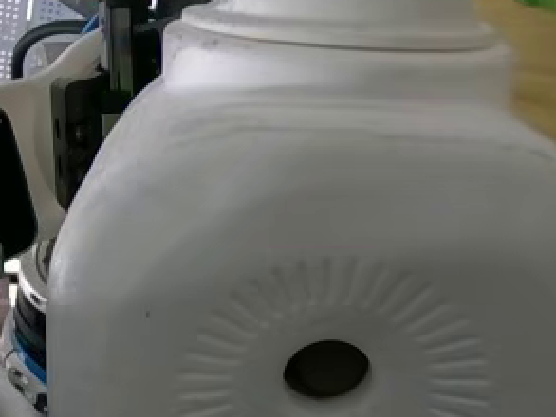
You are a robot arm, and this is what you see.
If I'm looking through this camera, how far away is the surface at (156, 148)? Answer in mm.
70 mm
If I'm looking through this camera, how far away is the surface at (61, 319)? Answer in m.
0.072 m
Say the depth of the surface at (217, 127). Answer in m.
0.069 m
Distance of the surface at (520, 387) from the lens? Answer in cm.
7.6 cm
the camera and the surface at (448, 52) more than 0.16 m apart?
nope
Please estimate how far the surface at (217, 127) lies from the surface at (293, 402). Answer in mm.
29 mm
